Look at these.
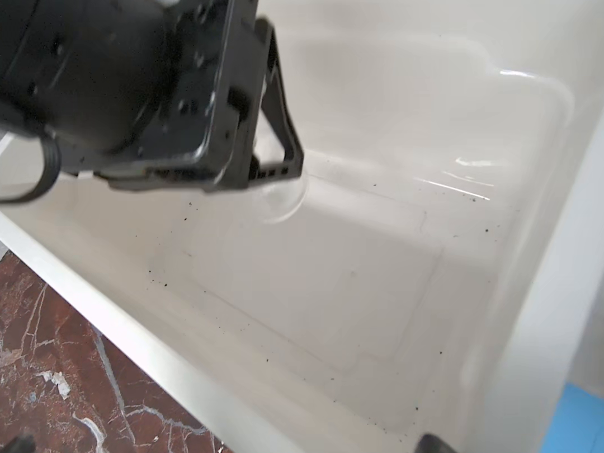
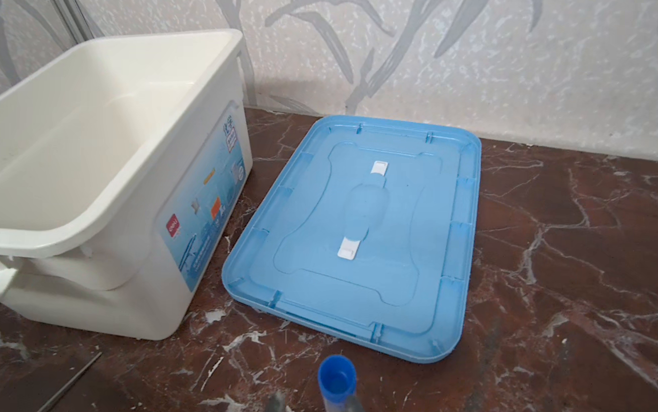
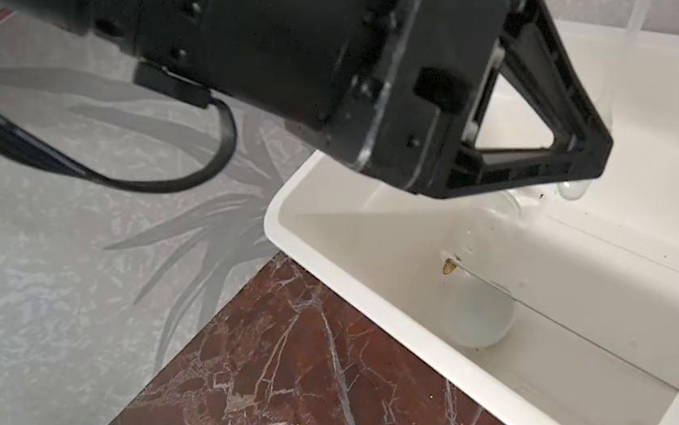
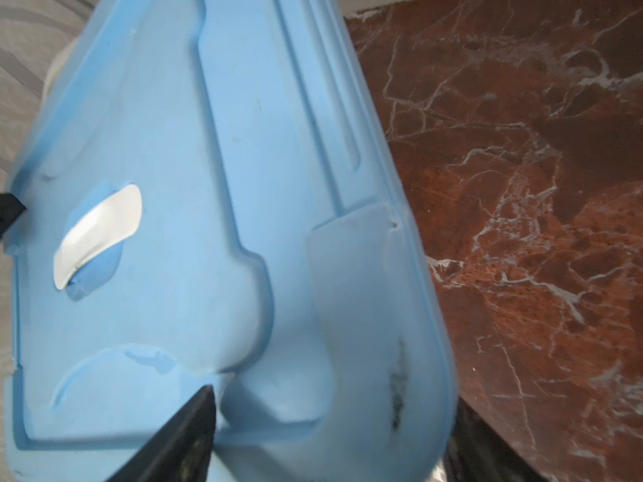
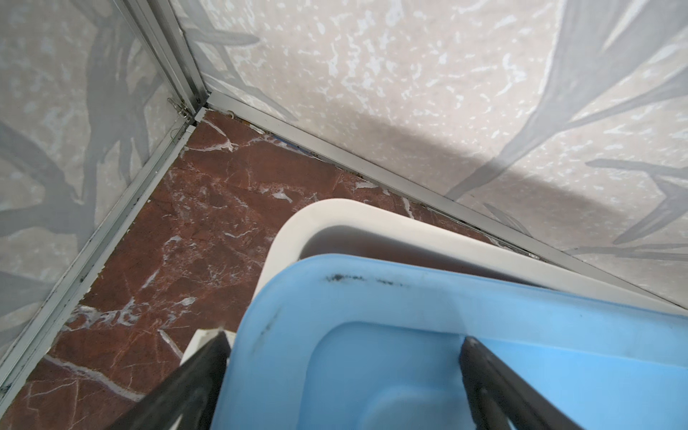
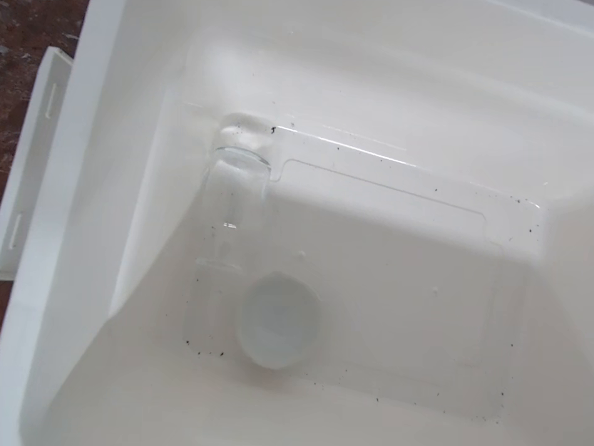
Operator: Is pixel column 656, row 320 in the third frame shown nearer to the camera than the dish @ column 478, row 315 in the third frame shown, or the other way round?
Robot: Pixel column 656, row 320 in the third frame shown
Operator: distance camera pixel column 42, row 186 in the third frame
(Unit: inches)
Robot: 25.2 in
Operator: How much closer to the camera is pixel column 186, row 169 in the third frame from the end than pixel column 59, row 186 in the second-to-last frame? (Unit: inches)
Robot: 4.4 in
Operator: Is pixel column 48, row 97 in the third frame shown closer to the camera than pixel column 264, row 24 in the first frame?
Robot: No
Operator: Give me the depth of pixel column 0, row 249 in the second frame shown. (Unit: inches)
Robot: 7.5 in
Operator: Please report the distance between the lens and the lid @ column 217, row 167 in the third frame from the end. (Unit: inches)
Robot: 4.6 in
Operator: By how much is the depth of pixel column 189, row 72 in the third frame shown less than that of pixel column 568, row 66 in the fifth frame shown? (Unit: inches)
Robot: 1.3 in
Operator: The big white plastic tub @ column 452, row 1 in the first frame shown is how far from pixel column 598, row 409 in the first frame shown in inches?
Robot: 8.7 in
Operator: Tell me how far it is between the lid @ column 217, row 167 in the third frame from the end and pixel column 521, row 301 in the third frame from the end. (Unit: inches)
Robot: 8.6 in
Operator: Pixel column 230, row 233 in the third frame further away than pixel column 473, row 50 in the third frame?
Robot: Yes
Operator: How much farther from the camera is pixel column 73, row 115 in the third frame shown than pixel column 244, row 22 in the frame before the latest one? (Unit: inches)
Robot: 15.6 in
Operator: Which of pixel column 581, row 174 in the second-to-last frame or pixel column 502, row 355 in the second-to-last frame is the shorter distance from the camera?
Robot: Pixel column 502, row 355 in the second-to-last frame
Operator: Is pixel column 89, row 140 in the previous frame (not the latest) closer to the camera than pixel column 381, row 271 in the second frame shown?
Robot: Yes
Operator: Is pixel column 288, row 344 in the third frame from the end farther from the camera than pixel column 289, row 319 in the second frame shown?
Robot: No
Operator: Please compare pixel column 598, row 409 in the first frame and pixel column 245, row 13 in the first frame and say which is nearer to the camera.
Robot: Pixel column 245, row 13 in the first frame
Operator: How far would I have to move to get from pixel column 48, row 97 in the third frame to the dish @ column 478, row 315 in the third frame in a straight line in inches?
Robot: 17.9 in
